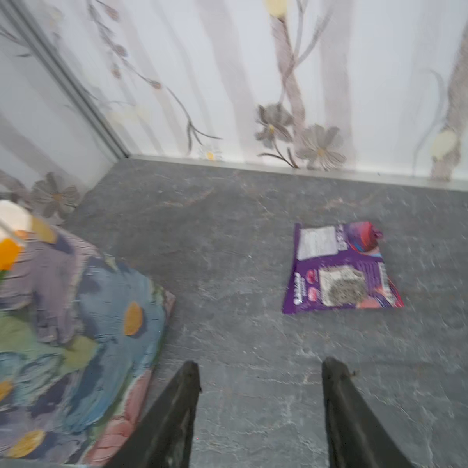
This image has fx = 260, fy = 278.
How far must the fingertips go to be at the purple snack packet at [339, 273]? 30 cm
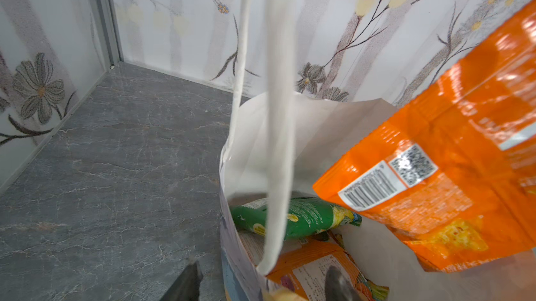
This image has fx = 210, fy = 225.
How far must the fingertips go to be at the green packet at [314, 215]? 15 cm
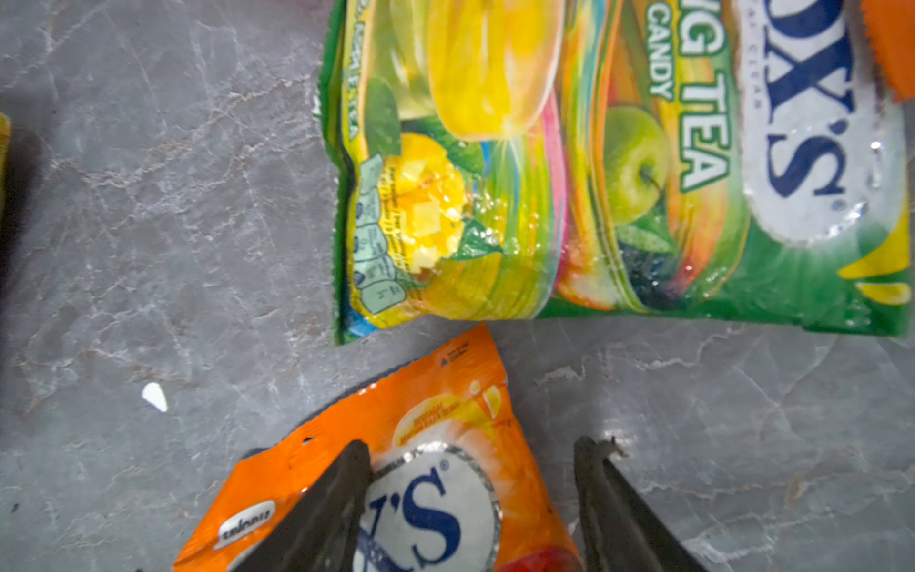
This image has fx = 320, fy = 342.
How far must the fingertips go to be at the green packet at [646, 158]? 9 cm
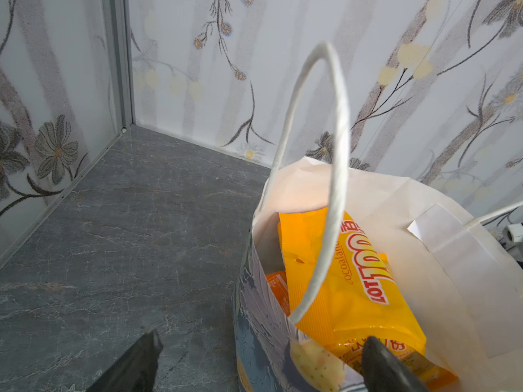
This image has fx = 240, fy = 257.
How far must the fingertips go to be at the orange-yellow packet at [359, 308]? 9 cm
